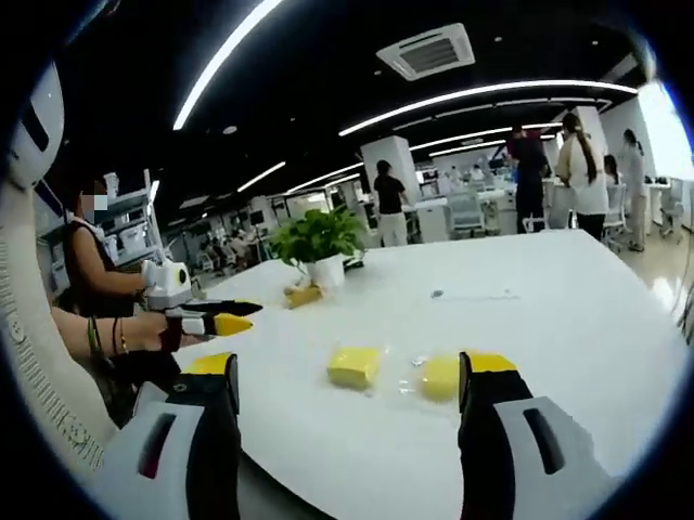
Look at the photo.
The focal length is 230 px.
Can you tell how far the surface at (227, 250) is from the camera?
205.7 inches
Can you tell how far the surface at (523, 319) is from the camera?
14.9 inches
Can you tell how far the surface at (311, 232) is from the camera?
32.9 inches
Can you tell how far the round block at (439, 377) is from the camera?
11.6 inches
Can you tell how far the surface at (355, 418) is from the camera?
11.7 inches
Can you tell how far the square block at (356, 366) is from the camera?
14.7 inches
